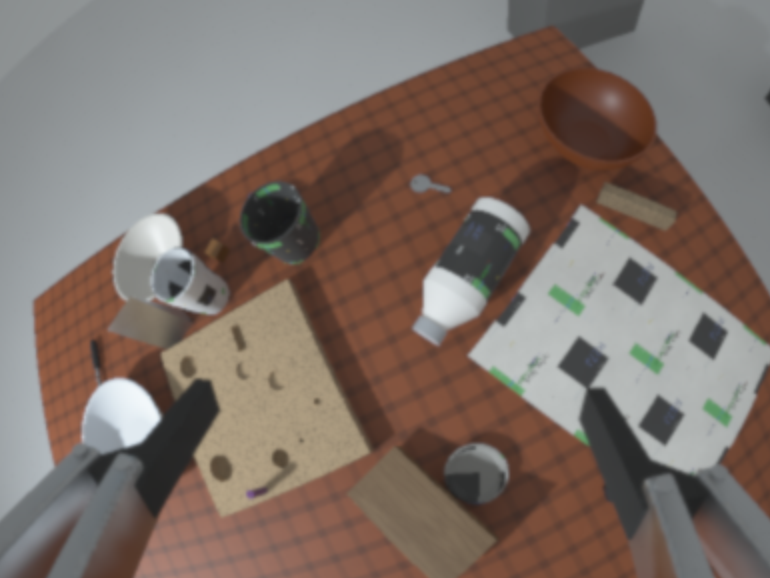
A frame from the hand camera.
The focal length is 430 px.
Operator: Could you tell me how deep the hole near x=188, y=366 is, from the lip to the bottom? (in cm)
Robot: 1
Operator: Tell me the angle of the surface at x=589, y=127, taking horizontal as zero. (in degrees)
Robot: 2
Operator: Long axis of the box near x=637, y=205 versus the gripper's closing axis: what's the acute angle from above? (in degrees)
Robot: 25
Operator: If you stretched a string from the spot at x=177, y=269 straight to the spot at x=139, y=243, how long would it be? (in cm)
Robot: 12
